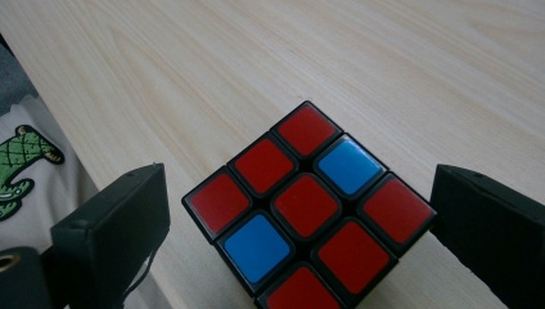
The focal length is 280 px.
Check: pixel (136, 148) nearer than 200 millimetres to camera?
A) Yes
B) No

A

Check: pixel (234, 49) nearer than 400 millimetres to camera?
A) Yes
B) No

A

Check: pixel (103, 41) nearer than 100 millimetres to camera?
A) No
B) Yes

A

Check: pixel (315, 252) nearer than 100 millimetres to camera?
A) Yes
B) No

A

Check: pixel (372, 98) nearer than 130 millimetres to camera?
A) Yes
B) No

B

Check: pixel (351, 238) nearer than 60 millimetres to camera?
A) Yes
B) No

B

